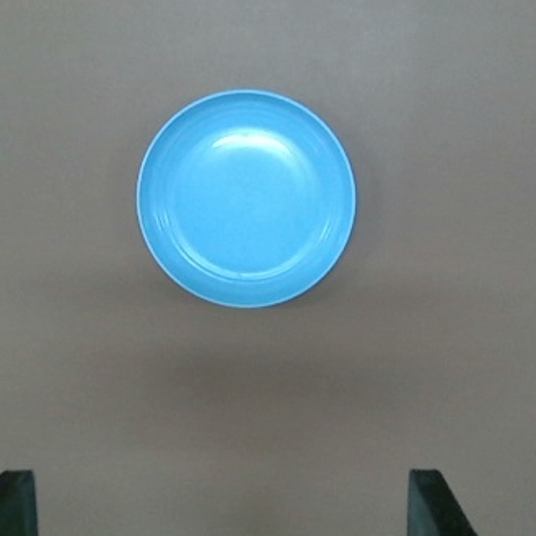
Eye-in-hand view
Moving straight along its axis, the tool tip reaches the level of the blue plate located at (246, 193) after 0.432 m.
To line the gripper up with the blue plate located at (246, 193) in its own frame, it must move 0.073 m up.
